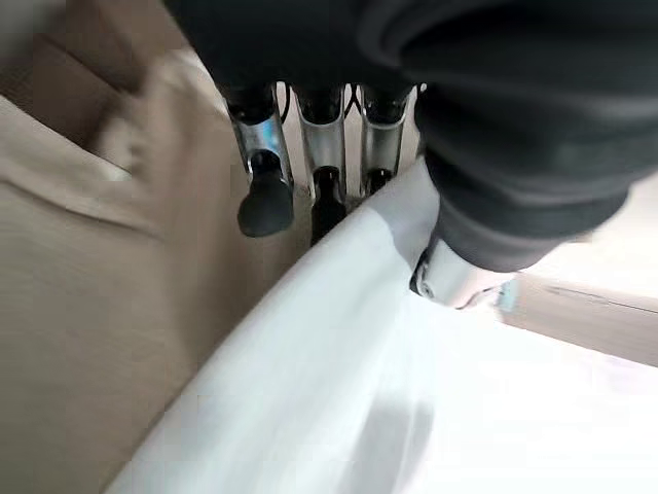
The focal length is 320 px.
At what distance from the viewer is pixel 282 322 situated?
100 mm

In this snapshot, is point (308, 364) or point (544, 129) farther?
point (308, 364)

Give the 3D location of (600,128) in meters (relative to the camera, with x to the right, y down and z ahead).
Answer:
(0.040, -0.021, 0.048)

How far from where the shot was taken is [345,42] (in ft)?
0.207

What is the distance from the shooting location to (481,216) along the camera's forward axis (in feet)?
0.240

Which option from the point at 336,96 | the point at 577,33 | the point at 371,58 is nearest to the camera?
the point at 577,33

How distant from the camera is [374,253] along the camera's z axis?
0.120 meters

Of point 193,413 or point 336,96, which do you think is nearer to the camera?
point 193,413

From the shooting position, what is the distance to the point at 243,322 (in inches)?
3.94

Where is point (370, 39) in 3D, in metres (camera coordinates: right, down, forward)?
(0.006, -0.040, 0.057)

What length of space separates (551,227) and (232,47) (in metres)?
0.080

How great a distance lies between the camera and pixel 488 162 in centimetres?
6.0

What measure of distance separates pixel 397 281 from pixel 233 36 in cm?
9.0

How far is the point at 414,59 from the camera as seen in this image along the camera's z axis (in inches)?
2.15

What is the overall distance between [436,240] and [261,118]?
0.247ft

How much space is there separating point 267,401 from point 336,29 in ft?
0.309

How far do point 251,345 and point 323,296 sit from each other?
0.028 m

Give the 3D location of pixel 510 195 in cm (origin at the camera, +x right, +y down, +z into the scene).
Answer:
(3.5, -1.4, 6.5)

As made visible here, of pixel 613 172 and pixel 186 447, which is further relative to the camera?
pixel 186 447

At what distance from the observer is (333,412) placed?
0.118 m

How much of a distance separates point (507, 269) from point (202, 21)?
96mm

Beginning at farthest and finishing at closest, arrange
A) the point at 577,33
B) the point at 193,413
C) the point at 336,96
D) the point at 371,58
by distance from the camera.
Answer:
the point at 336,96 > the point at 193,413 > the point at 371,58 > the point at 577,33

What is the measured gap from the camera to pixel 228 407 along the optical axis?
0.288ft
